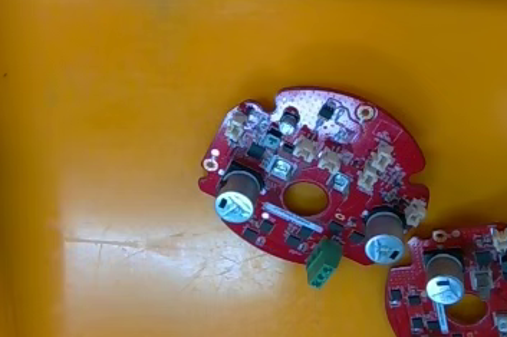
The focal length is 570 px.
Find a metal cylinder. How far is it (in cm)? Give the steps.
Location: (237, 195)
Endpoints: (230, 223), (243, 171)
Apparent size = √((243 - 230)² + (223 - 171)²) = 54 px
Real size ≈ 2.1 cm
Distance = focal length · real size / apparent size = 570 · 2.1 / 54 = 22.2 cm
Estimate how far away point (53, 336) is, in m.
0.280
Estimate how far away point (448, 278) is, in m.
0.235
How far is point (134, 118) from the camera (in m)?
0.235
